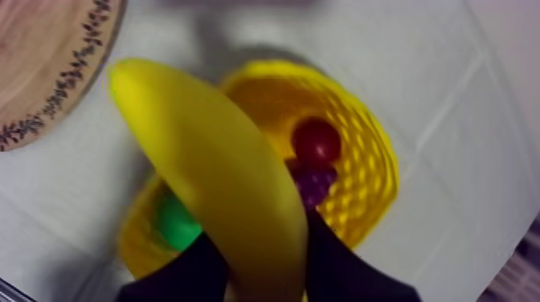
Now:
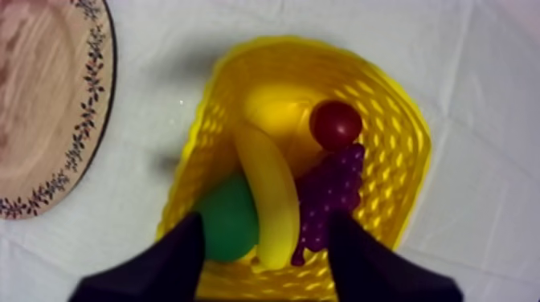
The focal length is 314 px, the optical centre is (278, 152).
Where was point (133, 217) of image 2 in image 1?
[100, 174]
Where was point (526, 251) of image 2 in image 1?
[447, 289]
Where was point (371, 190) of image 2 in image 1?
[328, 210]
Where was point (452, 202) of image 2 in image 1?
[395, 231]
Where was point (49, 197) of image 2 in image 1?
[20, 136]
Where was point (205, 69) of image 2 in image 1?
[208, 50]
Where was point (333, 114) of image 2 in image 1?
[316, 133]
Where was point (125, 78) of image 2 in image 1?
[125, 36]
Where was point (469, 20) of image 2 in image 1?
[471, 76]
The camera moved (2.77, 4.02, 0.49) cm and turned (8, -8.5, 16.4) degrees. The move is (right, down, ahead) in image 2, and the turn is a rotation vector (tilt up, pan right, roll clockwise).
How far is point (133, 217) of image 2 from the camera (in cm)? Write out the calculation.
Same point in image 1: (100, 174)
Lens distortion: too large to triangulate
Depth by eye ≈ 28.7 cm
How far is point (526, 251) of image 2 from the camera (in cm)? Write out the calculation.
Same point in image 1: (447, 289)
Lens distortion: too large to triangulate
Depth by eye ≈ 39.3 cm
